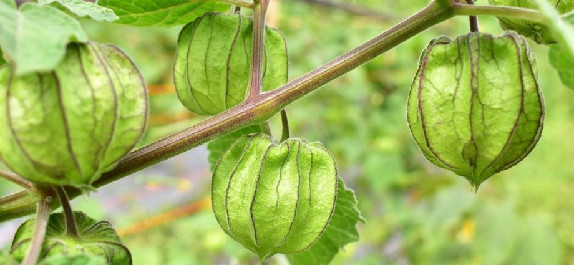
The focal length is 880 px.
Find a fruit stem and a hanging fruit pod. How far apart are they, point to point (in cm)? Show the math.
Fruit stem: at (67, 212), depth ≈ 19.0 cm
Hanging fruit pod: at (476, 104), depth ≈ 20.4 cm
Difference across the image ≈ 9.4 cm
Depth difference = 20.4 - 19.0 = 1.4 cm
Straight-line distance = √(difference across the image² + depth difference²) = √(9.4² + 1.4²) = 9.5 cm
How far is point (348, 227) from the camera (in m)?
0.24
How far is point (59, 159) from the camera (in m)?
0.17
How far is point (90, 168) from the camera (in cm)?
17.8
